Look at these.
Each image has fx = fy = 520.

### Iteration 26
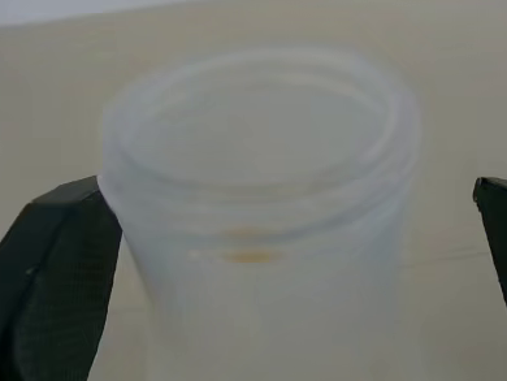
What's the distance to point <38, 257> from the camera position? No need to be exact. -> about 0.07 m
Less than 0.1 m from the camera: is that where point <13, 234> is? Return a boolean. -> true

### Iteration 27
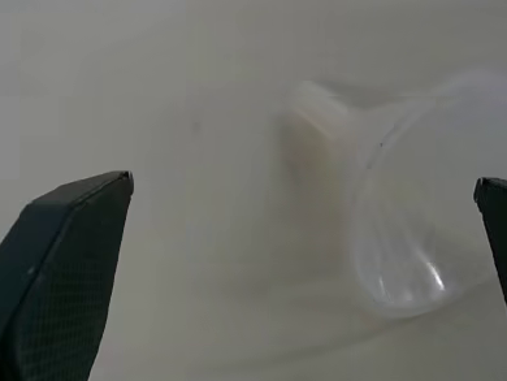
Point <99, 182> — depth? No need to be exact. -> about 0.09 m
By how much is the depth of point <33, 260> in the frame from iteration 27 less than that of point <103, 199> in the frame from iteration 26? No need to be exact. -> 0.02 m

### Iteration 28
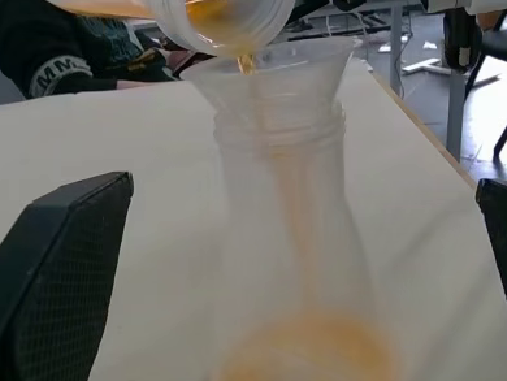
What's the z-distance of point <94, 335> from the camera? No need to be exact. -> about 0.08 m
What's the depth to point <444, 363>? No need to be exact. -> about 0.24 m
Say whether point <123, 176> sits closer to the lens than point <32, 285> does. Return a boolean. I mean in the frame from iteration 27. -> false
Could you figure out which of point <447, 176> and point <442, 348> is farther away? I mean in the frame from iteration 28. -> point <447, 176>
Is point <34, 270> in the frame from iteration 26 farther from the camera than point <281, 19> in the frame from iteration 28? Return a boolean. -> false
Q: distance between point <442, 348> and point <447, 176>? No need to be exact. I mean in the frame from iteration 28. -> about 0.19 m
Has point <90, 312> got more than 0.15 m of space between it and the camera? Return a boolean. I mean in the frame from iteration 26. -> false
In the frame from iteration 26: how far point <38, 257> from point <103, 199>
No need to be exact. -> about 0.02 m
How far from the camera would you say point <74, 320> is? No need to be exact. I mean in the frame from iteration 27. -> about 0.07 m
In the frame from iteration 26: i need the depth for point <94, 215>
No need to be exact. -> about 0.08 m
